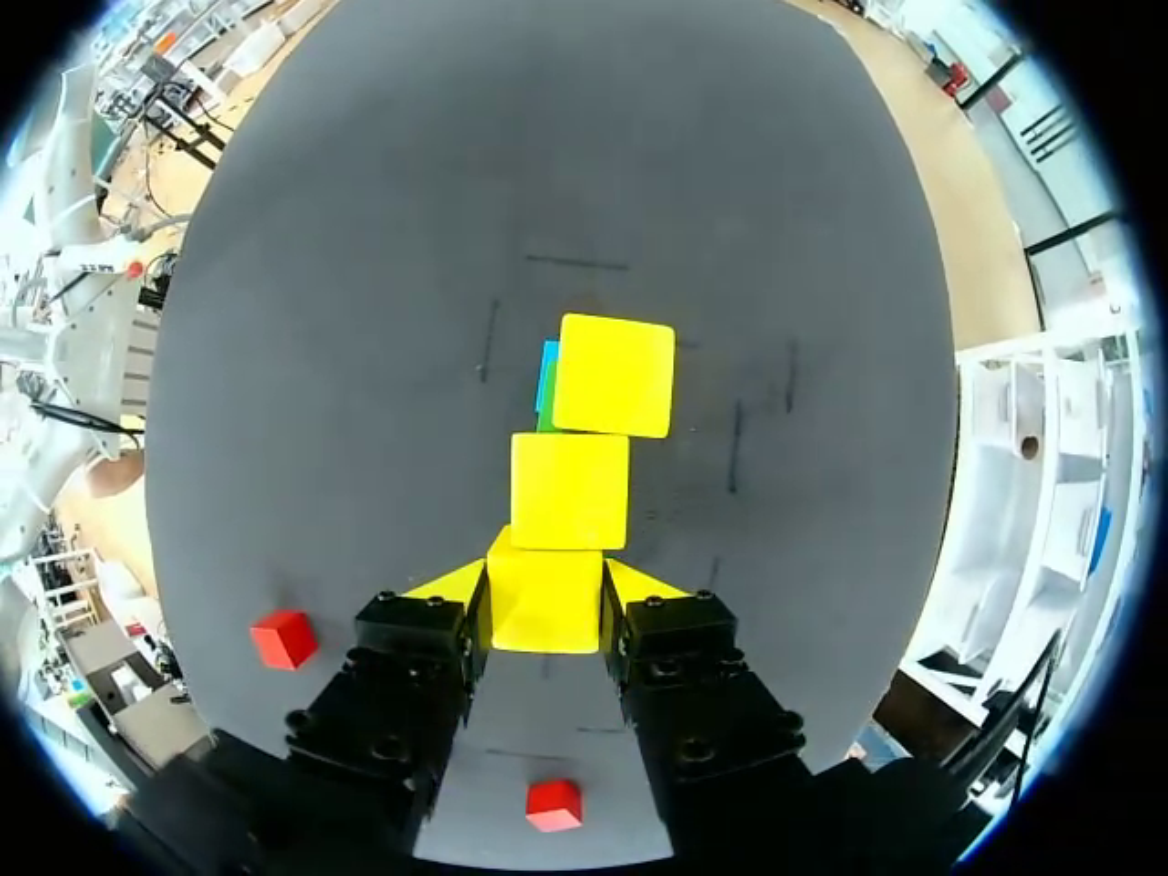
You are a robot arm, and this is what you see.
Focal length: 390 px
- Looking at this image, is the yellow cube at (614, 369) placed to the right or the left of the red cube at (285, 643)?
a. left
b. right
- b.
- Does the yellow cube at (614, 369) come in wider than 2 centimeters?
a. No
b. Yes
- b.
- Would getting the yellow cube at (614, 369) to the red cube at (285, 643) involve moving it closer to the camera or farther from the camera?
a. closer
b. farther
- b.
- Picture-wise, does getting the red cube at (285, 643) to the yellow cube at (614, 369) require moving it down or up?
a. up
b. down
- a.
